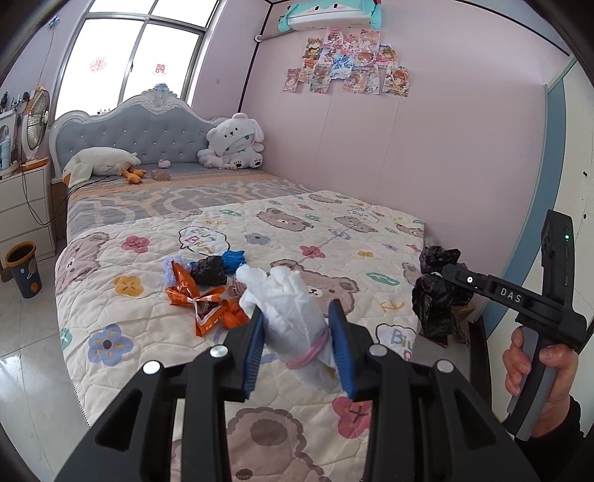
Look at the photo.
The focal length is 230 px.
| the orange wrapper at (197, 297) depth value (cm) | 36.2 |
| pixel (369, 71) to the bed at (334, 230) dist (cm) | 154.9 |
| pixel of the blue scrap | (234, 258) |
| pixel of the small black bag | (210, 271) |
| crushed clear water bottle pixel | No crushed clear water bottle in this image. |
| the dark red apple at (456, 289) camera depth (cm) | Not found. |
